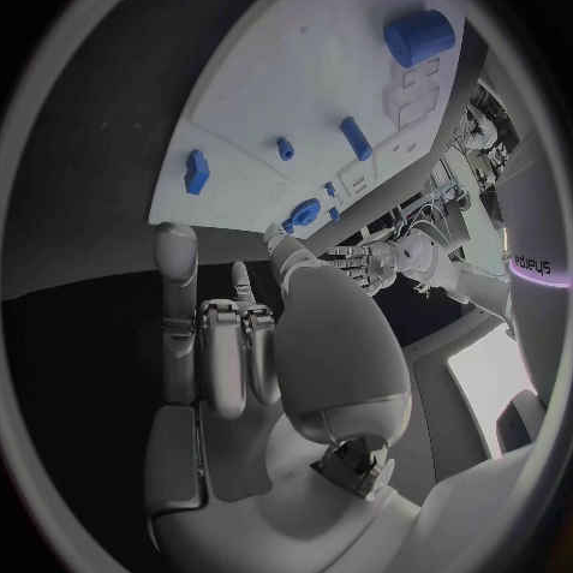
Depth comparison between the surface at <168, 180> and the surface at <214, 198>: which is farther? The surface at <214, 198>.
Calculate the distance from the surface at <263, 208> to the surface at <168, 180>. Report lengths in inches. 5.6 in.
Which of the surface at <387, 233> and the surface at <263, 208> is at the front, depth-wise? The surface at <263, 208>.
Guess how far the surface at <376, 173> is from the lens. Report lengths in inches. 10.3 in.
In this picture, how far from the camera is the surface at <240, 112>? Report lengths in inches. 3.3 in.
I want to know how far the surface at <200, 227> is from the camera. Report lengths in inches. 8.0 in.
